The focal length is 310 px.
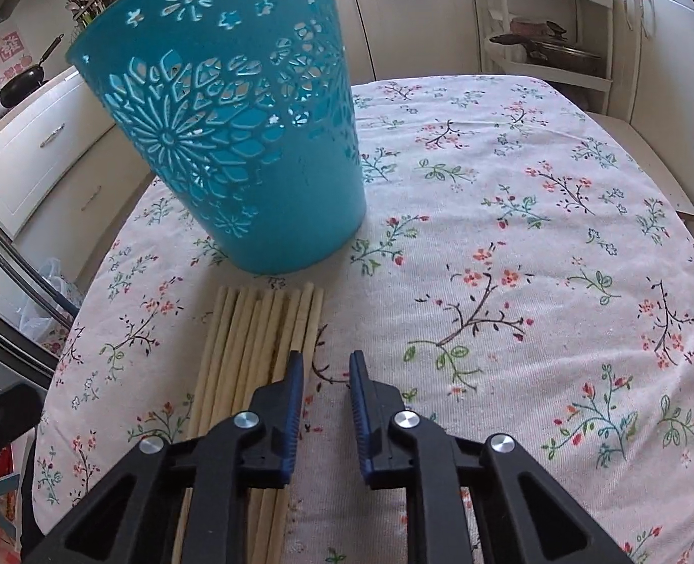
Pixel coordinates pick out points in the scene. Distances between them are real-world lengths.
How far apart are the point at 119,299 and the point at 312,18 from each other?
0.733 feet

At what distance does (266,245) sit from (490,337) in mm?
116

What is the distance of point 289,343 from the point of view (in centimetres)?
14.2

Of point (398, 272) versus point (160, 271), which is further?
point (160, 271)

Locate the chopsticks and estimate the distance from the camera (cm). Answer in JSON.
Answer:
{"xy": [247, 347], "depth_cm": 14.3}

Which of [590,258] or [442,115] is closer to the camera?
[590,258]

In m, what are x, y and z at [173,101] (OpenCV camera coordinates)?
(-0.058, -0.063, 0.081)

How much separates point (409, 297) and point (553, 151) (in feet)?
0.60

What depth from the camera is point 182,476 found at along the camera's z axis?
5.9 cm

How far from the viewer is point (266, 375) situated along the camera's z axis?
13.4 centimetres

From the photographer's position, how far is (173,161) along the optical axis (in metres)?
0.10

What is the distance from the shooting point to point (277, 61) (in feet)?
0.28

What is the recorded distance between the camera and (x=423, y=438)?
7.1 centimetres

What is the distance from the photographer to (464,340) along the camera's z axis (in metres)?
0.13

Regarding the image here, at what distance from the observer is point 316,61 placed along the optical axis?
0.10 metres

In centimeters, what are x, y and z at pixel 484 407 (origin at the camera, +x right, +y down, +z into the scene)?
(5.5, 4.9, 10.7)

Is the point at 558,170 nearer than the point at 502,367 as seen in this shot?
No

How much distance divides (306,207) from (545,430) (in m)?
0.14
